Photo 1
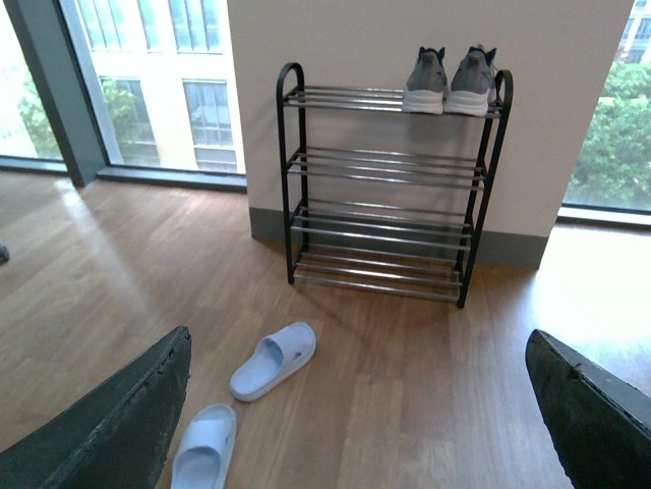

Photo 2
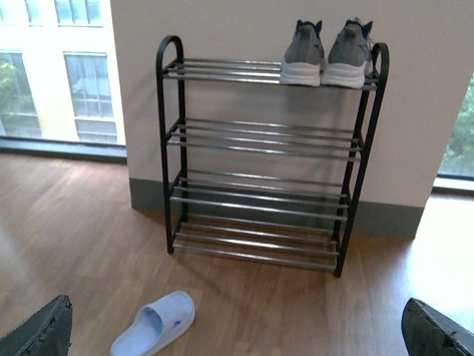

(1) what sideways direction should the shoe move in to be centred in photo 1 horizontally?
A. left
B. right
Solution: A
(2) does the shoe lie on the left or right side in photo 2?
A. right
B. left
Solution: A
